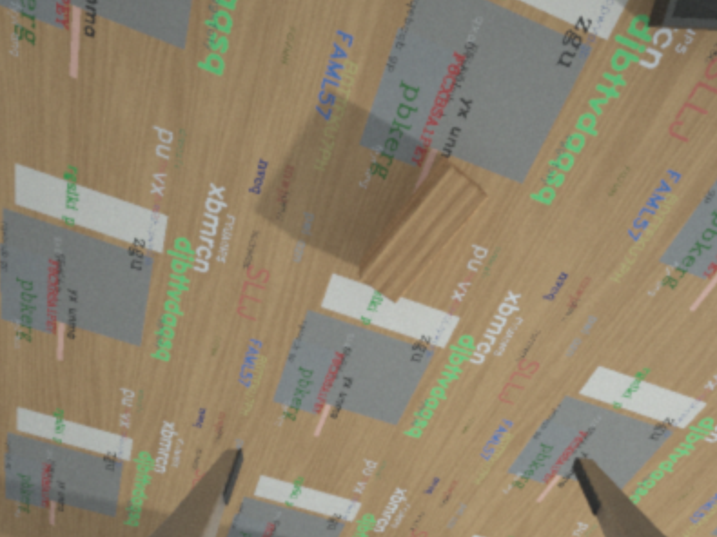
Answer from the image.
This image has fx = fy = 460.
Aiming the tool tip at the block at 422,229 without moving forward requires 14 mm to the right and 21 mm up.
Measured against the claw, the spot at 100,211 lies left.
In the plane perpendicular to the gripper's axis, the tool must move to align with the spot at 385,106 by 7 mm to the left and 82 mm up.
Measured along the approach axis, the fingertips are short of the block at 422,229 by 149 mm.
